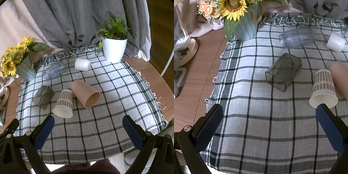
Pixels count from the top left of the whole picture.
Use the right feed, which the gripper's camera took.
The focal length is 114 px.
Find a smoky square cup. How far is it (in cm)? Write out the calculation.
Pixel: (283, 71)
Edge pixels: (272, 85), (295, 56)
Apparent size = sqrt((295 - 272)**2 + (85 - 56)**2) = 37 px
Physical size ~ 10.9 cm
Depth = focal length * physical size / apparent size = 114 * 10.9 / 37 = 33.6 cm
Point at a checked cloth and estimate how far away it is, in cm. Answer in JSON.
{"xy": [271, 122], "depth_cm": 26.5}
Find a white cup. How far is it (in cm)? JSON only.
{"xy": [335, 42], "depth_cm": 36.2}
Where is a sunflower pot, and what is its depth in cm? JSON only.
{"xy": [245, 26], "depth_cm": 39.5}
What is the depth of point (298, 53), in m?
0.402
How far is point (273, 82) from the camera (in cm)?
33.5
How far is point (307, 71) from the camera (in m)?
0.350
